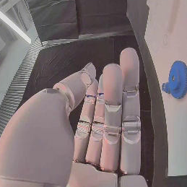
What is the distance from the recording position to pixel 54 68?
3.235 feet

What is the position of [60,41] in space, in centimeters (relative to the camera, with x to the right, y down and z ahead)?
(-42.2, -57.8, 122.2)

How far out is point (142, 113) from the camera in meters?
0.645

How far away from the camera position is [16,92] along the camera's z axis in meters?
1.074

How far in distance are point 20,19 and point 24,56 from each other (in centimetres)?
125.0

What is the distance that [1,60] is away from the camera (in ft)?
4.032

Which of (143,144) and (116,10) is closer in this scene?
(143,144)

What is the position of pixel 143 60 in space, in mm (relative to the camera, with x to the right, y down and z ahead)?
(197, -102, 359)

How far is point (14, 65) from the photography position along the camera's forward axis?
130.6cm

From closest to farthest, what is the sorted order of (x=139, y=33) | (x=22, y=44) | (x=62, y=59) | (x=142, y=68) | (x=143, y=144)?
(x=139, y=33), (x=143, y=144), (x=142, y=68), (x=62, y=59), (x=22, y=44)

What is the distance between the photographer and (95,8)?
939 millimetres

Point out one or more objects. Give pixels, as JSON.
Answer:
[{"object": "gear", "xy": [178, 79]}]

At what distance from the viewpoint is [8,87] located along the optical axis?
45.45 inches

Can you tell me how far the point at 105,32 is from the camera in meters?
1.097

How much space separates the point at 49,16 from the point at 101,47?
75.2 cm

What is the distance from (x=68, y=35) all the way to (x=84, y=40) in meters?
0.280

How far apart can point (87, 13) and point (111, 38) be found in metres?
0.353

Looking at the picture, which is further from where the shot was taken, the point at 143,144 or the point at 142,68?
the point at 142,68
